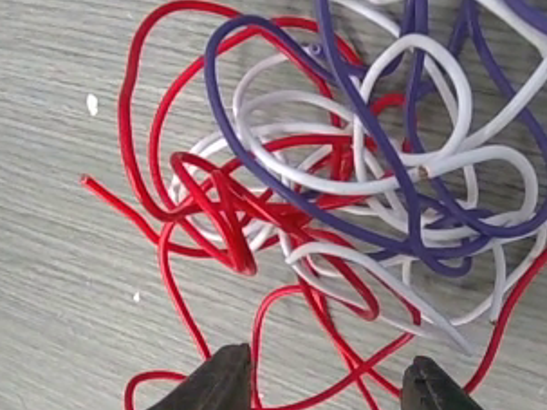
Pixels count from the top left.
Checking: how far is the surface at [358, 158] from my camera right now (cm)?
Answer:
I'd say 14.3 centimetres.
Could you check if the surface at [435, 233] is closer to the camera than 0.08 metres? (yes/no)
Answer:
No.
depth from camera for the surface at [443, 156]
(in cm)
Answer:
About 12.6 centimetres from the camera.
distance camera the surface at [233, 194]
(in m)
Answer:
Around 0.145 metres.
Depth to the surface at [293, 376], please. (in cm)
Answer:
It's about 20.2 centimetres away.
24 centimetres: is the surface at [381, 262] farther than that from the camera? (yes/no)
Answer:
No.
